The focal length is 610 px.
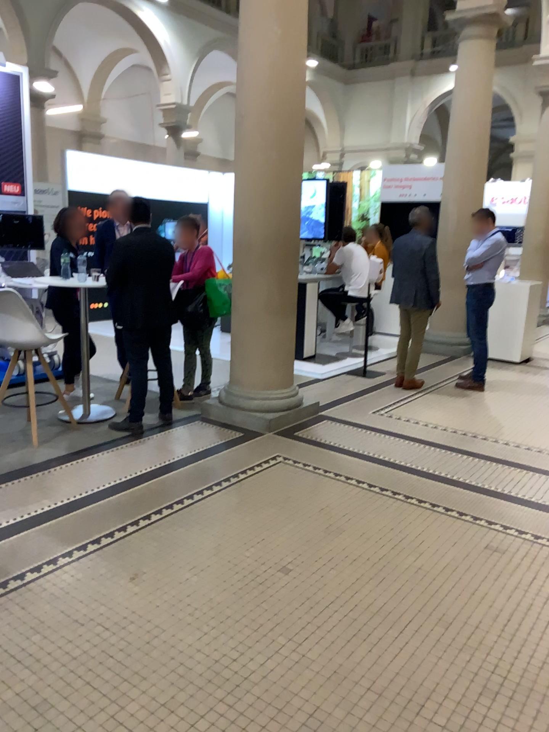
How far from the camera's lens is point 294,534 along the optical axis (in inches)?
121

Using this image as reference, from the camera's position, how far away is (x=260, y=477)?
3.77 m

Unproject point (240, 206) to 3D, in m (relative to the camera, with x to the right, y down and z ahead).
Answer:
(-0.27, -1.19, 4.57)

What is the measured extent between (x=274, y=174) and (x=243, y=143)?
0.34m

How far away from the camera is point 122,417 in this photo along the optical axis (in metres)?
4.71

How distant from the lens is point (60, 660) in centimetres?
214

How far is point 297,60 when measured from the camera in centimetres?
437

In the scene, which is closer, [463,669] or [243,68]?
[463,669]

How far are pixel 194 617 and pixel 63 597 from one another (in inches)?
22.3

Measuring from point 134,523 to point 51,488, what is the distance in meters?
0.69

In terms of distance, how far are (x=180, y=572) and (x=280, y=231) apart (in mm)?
2727

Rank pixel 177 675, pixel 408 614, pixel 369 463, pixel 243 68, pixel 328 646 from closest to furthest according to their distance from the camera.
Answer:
pixel 177 675 → pixel 328 646 → pixel 408 614 → pixel 369 463 → pixel 243 68

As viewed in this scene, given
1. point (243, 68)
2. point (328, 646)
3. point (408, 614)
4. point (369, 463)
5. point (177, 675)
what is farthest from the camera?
point (243, 68)

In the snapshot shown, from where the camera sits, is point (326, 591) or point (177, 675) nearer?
point (177, 675)

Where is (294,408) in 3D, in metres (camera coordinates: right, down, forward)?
(0.15, 0.37, 4.91)

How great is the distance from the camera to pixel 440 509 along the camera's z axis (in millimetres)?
3434

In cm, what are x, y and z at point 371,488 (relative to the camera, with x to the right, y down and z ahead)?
(58, 76, 368)

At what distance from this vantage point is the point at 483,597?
2.60m

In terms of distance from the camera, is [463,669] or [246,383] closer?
[463,669]

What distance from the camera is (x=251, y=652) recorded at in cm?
221

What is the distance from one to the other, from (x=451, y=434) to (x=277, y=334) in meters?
1.56

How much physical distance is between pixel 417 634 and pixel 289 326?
2.84 meters

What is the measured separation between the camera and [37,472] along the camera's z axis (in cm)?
374
